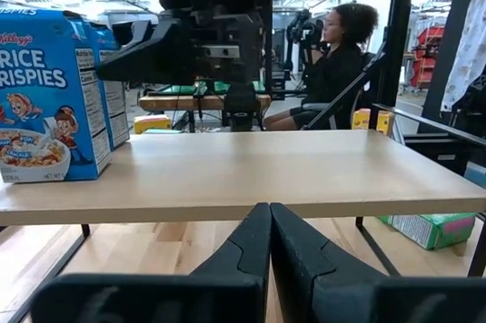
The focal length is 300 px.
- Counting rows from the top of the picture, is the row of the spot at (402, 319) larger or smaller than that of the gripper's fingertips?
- larger
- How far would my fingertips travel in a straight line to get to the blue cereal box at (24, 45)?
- 21.3 cm
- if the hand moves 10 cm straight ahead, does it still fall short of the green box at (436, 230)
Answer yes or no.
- yes
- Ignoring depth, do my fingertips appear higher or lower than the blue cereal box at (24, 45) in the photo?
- lower
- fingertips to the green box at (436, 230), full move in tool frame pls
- 22.6 cm to the right; 14.5 cm down; 21.7 cm forward
